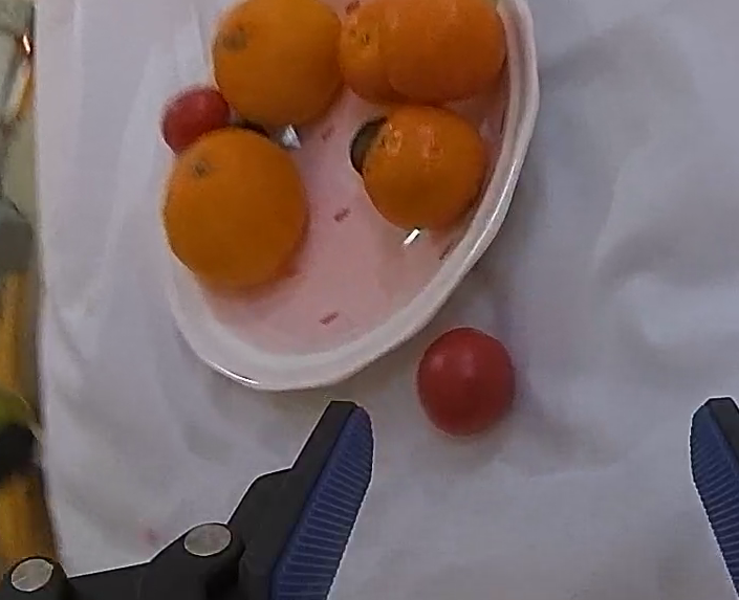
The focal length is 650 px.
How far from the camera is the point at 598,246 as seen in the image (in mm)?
184

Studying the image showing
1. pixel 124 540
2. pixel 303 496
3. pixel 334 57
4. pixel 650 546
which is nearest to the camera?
pixel 303 496

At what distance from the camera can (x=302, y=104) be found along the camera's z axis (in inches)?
10.56

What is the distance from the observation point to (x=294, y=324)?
26.2cm

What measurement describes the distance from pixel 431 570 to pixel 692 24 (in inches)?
7.73

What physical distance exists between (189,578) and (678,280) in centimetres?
14.9

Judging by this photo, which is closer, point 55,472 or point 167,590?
point 167,590

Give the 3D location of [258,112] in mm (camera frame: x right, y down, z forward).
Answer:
(-51, -79, 271)

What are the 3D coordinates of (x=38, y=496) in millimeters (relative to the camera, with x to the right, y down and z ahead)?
(-851, 488, 1414)

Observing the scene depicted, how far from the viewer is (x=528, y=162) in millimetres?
207

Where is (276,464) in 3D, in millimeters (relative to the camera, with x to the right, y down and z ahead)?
(-40, 66, 257)

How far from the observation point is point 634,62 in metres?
0.184

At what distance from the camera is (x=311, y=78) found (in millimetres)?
261

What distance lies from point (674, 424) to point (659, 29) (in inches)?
4.92

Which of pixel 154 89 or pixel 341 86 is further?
pixel 154 89

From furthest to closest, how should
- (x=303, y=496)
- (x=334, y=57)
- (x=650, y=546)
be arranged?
1. (x=334, y=57)
2. (x=650, y=546)
3. (x=303, y=496)

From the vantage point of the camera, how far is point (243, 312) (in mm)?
276

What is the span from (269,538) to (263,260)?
0.591 feet

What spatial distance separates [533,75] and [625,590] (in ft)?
0.511

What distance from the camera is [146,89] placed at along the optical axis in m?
0.368

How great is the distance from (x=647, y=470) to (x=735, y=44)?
13.2 centimetres

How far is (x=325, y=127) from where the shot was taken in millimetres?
284

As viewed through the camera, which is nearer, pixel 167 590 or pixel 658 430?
pixel 167 590
